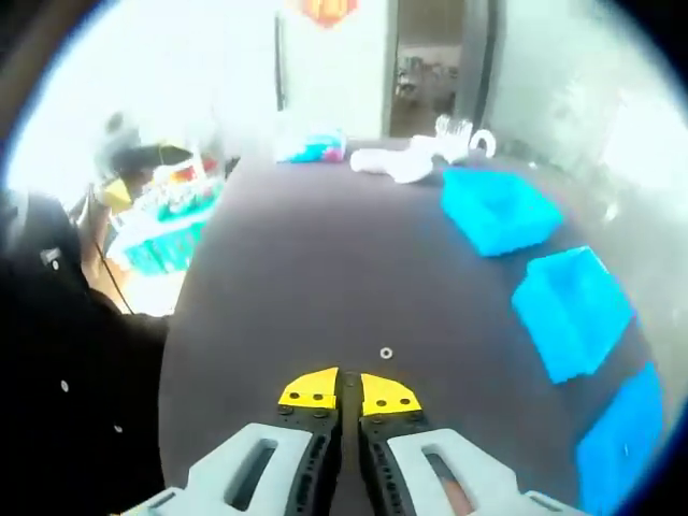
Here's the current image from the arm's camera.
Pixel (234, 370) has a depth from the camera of 5.9 in.
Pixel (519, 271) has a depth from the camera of 8.8 in.
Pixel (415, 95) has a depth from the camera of 44.6 in.
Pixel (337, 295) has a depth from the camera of 7.9 in.
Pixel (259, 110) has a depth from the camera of 47.2 in.
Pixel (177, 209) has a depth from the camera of 40.4 in.
